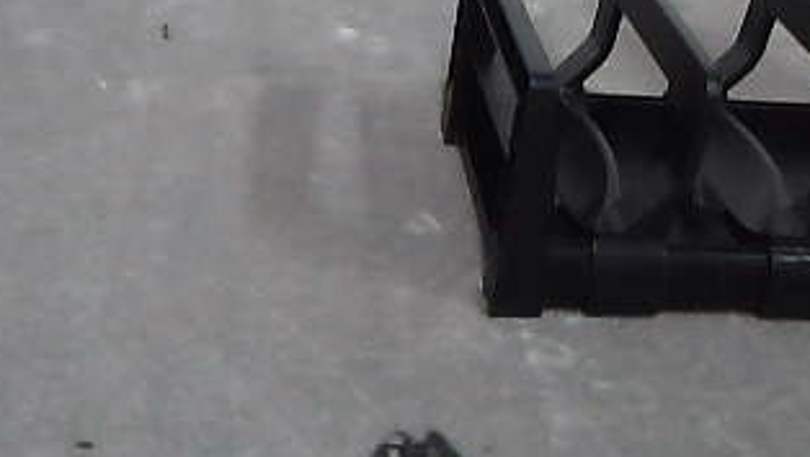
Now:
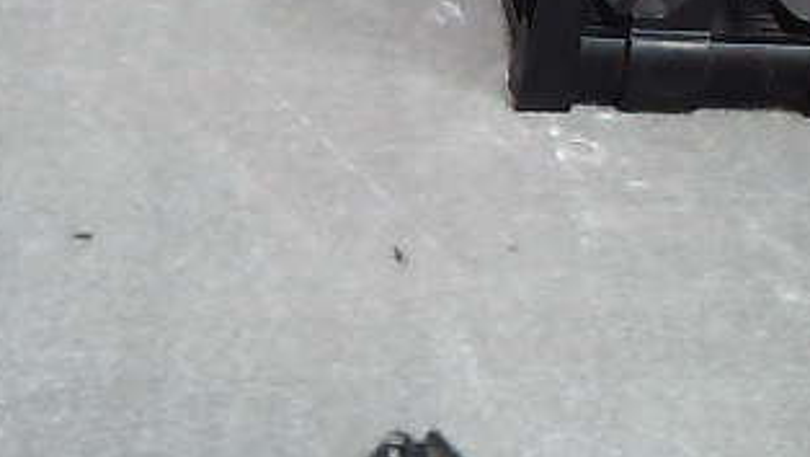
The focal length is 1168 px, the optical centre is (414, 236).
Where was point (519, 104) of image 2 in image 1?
[493, 311]
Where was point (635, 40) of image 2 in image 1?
[597, 251]
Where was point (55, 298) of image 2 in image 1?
out of view
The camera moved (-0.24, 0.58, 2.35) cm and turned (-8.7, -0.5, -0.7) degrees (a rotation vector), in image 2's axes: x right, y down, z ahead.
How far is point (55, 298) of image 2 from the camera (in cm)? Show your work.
Match in image 1: out of view, so can't triangulate
Estimated depth ≈ 24.9 cm
